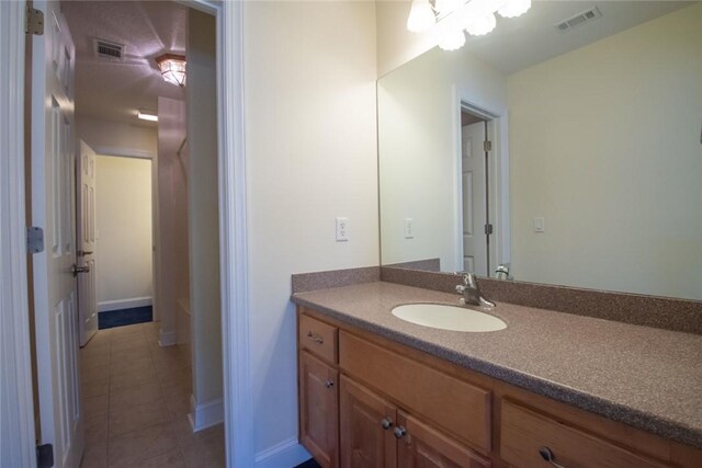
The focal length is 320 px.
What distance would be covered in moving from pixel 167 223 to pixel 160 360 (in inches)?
50.2

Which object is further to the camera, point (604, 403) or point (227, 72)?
point (227, 72)

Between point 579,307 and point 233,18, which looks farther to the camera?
point 233,18

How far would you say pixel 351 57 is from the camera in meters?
1.72

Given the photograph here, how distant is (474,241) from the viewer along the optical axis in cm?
148

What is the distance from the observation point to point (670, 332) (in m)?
0.89

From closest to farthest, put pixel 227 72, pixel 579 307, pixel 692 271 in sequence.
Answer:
pixel 692 271 < pixel 579 307 < pixel 227 72

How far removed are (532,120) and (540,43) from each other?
0.28 metres

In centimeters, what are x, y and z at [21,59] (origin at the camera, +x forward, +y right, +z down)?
(103, -105, -56)

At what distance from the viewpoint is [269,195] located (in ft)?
4.68

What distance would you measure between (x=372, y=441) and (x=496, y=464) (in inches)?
18.1

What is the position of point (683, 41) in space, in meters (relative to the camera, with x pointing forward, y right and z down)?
(0.92, 0.95, -0.55)

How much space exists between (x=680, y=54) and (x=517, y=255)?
30.2 inches

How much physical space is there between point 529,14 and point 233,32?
1181 millimetres

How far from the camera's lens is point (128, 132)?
3996mm

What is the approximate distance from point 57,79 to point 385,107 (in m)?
1.48

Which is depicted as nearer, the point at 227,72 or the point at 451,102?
the point at 227,72

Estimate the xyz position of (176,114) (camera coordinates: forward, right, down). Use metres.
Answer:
(2.99, -1.62, -1.10)

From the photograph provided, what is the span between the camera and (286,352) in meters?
1.49

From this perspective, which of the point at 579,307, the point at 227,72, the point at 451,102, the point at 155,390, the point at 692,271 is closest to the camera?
the point at 692,271

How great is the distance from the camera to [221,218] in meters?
1.35

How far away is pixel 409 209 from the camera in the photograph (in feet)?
5.77

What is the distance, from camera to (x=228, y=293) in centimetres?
134
